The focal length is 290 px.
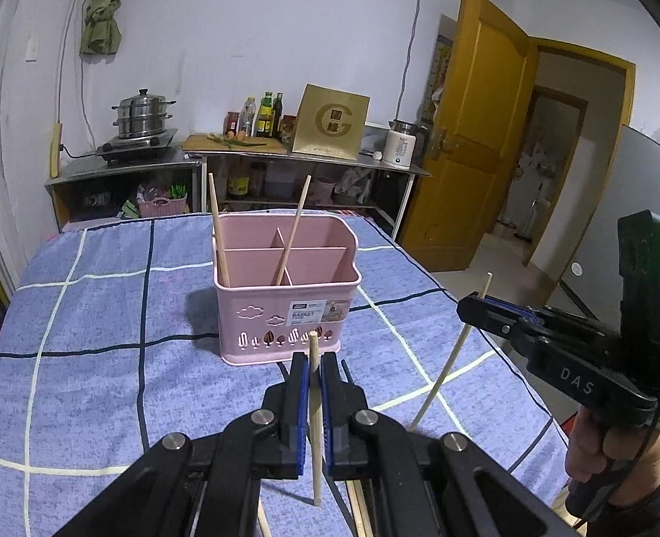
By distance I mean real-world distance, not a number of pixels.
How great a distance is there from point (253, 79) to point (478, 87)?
49.50 inches

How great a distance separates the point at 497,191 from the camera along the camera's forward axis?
1810 millimetres

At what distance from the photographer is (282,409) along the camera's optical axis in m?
0.082

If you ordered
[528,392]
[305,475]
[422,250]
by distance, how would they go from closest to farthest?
[305,475]
[528,392]
[422,250]

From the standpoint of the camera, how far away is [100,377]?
0.228m

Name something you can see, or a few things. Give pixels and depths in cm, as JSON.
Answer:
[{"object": "steamer pot", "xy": [142, 115], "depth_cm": 90.7}, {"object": "pink divided basket", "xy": [286, 305], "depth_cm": 27.8}, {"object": "kettle", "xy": [401, 145], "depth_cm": 127.9}, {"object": "gold box", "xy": [330, 120], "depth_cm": 111.3}, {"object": "yellow door", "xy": [473, 122], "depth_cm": 139.5}, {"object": "steel counter", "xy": [304, 158], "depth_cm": 114.7}]

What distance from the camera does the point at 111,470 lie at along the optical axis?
155 mm

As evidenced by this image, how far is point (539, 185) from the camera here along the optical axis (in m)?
3.191

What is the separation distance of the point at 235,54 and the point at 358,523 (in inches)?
68.88

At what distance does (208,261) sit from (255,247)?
0.541 feet

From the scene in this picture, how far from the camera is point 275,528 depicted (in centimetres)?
16.3

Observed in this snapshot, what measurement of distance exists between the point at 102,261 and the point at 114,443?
332 millimetres

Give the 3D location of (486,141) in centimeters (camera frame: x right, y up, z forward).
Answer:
(100.6, 81.8, 151.1)

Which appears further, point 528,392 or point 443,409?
point 528,392

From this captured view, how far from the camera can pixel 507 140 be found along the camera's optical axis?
1558 millimetres

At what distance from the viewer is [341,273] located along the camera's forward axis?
0.330 meters

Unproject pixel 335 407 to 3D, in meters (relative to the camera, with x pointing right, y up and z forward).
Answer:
(0.002, -0.043, 0.082)

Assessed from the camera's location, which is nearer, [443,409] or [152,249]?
[443,409]
